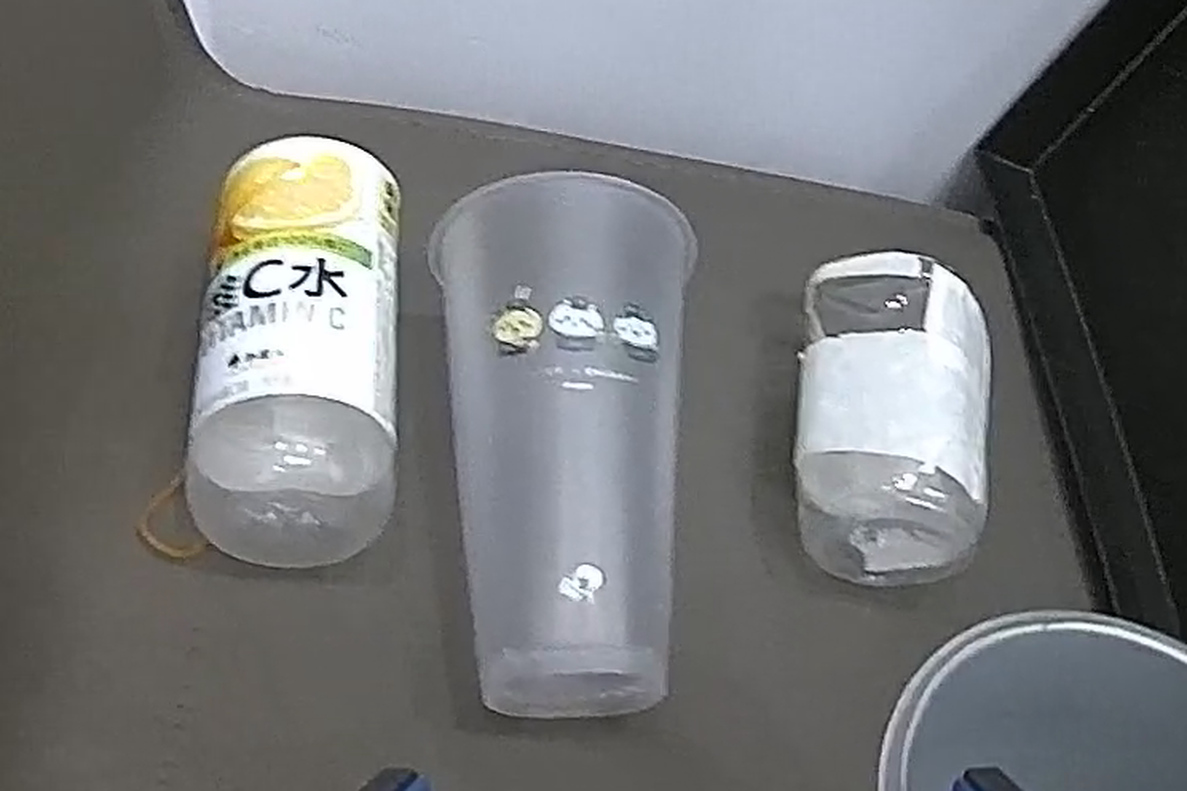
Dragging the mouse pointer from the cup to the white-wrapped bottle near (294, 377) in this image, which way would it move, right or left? left
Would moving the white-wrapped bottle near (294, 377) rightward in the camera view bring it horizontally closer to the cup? yes
